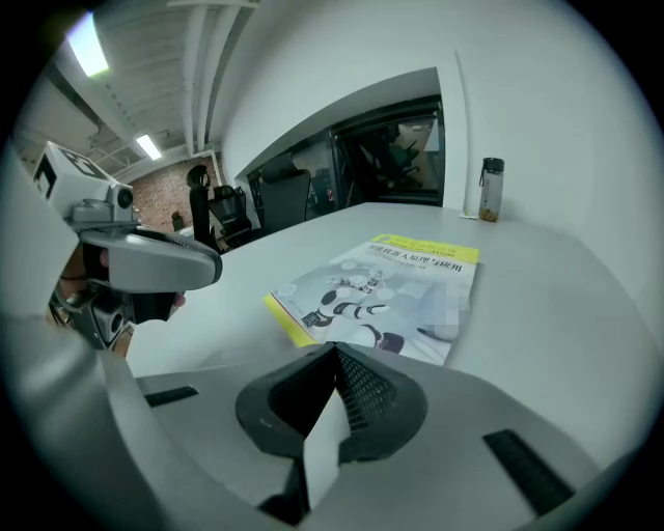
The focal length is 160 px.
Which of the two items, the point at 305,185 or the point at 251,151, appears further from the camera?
the point at 251,151

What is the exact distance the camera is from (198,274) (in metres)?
0.09

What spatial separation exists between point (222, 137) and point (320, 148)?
258.5 centimetres

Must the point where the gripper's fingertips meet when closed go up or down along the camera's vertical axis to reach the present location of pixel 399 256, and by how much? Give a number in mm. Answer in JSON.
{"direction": "up", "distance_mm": 68}

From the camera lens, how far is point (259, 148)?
1.36 metres

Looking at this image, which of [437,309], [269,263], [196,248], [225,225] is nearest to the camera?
[196,248]

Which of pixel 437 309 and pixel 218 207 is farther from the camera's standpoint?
pixel 218 207

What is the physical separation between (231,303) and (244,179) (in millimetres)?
3198

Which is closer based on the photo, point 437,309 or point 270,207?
point 437,309

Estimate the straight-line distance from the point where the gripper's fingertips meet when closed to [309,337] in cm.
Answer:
3.3

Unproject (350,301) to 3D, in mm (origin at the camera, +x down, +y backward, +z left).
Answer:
(37, -163, -16)

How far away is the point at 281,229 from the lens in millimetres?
1243

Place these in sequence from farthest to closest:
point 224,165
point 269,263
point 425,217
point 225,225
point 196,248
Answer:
point 224,165, point 225,225, point 425,217, point 269,263, point 196,248

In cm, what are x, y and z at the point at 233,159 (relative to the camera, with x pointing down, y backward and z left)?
(-175.5, -201.3, 164.9)

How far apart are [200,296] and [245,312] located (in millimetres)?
154

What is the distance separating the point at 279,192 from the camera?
112.9 cm

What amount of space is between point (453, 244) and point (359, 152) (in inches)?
54.15

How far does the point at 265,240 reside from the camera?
48.1cm

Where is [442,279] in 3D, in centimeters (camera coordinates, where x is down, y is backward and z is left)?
(1.6, -16.6, -12.9)

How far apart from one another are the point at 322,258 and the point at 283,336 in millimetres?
171

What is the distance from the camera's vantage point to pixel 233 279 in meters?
0.28

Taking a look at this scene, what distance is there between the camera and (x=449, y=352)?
0.10 m

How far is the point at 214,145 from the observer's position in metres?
2.40

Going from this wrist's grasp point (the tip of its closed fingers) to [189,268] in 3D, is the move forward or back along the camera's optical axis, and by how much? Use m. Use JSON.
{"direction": "back", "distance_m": 0.024}

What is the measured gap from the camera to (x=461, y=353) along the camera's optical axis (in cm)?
9.5

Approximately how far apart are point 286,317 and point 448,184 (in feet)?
2.39

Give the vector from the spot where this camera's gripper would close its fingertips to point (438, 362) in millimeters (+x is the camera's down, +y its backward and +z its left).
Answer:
(18, 14, -83)
